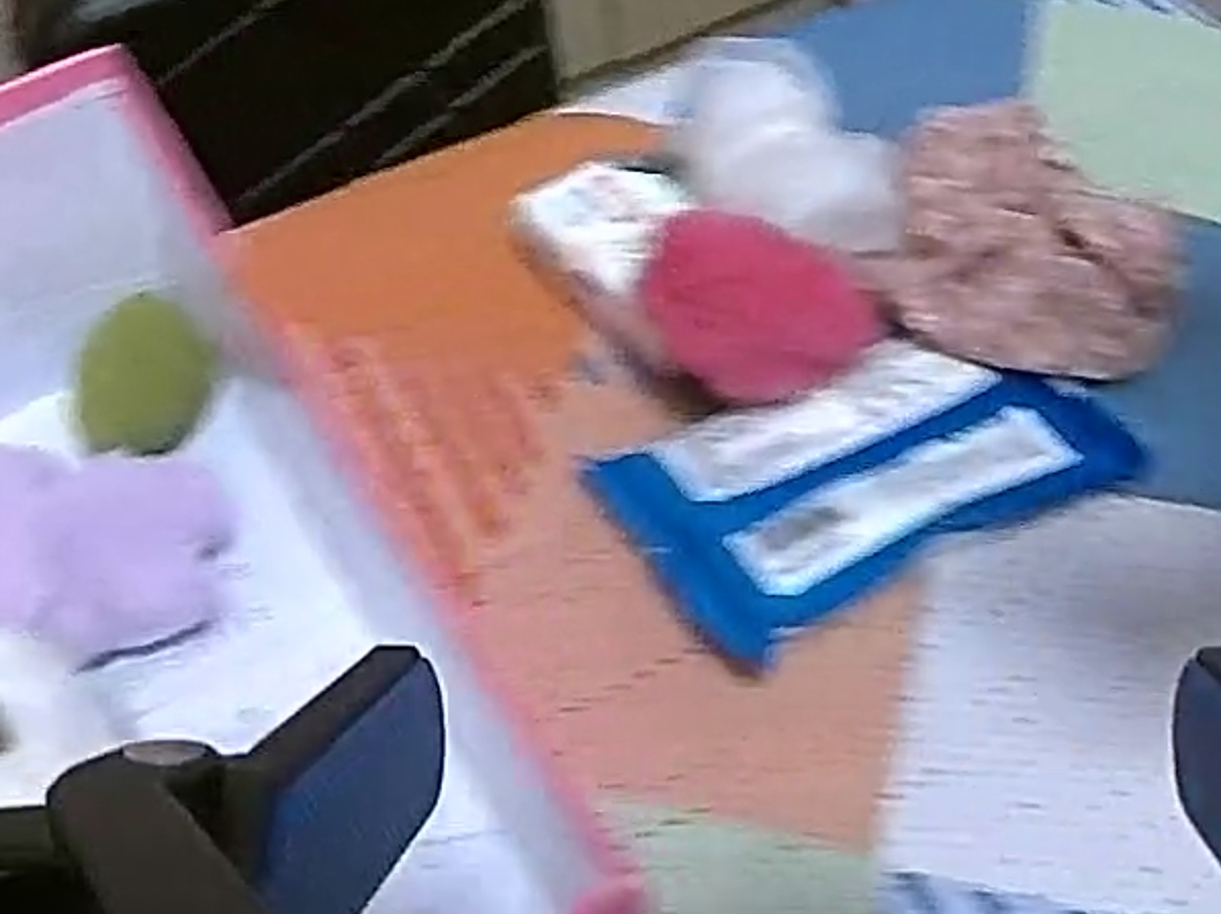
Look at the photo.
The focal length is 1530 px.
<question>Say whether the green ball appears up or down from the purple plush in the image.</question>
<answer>up</answer>
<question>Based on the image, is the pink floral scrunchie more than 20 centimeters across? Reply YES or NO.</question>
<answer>NO</answer>
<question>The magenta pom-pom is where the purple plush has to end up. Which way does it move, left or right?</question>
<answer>right</answer>
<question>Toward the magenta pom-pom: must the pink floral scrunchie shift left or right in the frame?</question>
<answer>left</answer>
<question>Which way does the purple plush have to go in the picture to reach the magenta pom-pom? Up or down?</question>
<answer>up</answer>
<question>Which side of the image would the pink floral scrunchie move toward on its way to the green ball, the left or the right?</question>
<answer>left</answer>
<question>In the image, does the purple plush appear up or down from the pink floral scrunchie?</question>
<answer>down</answer>
